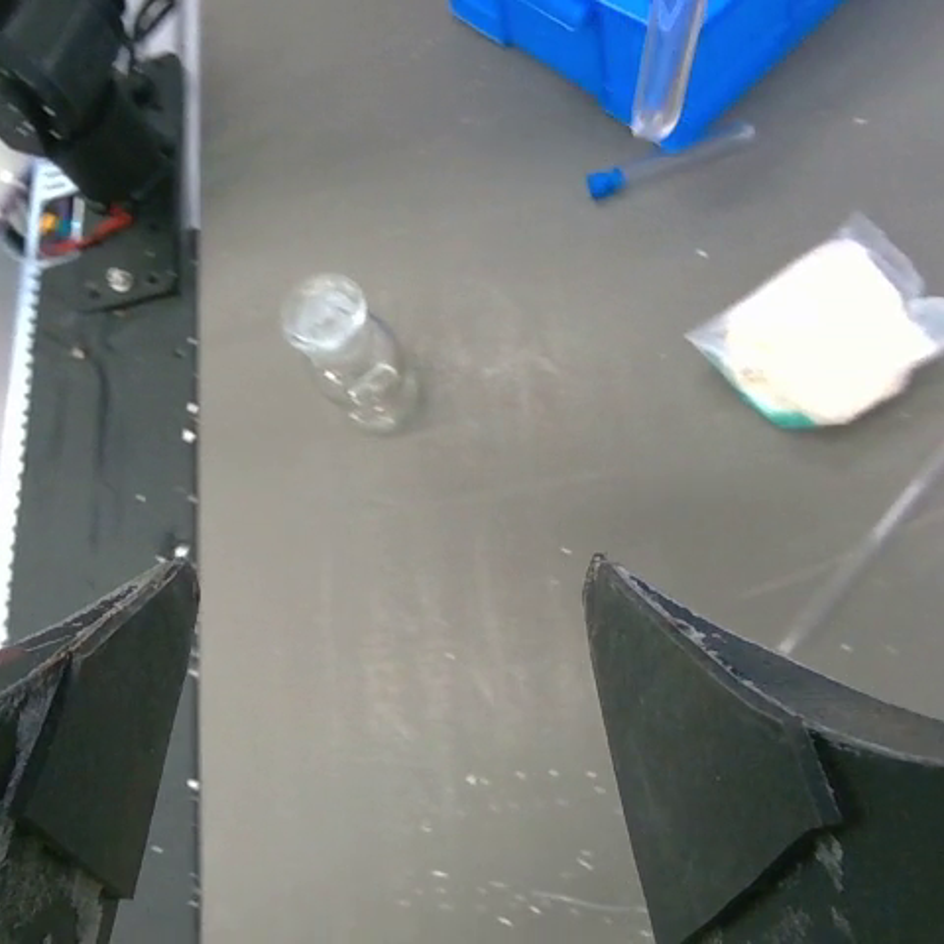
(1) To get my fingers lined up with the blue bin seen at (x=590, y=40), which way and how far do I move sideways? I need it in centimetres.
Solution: right: 10 centimetres
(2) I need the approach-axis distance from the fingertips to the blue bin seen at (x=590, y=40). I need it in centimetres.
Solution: 34 centimetres
